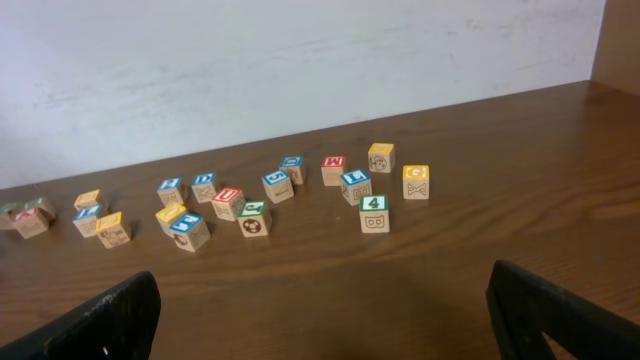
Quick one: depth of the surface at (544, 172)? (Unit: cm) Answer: 39.3
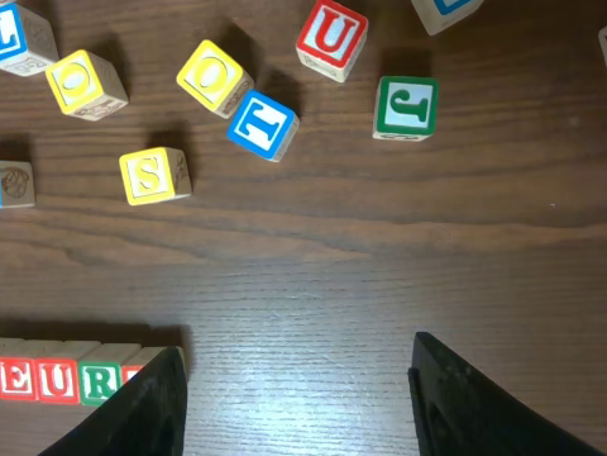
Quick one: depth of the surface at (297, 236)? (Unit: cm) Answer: 26.2
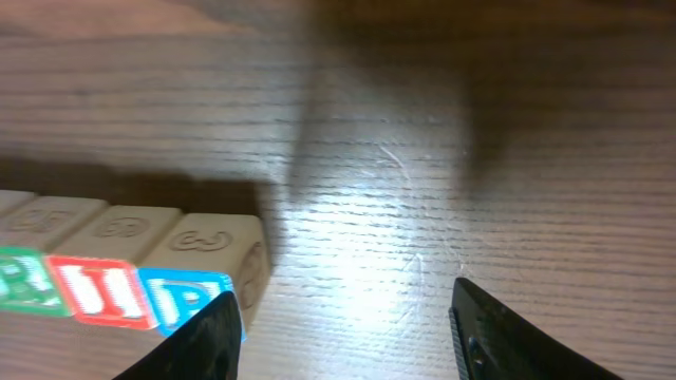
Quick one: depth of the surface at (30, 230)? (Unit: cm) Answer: 11.2
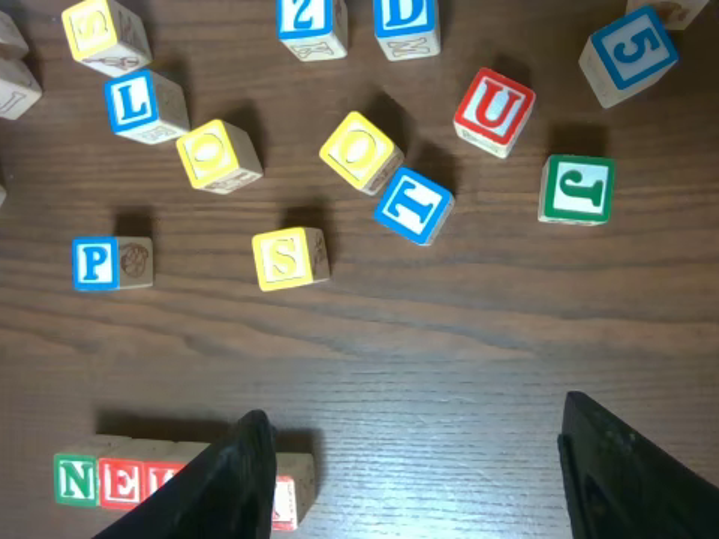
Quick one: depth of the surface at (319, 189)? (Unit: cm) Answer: 28.4
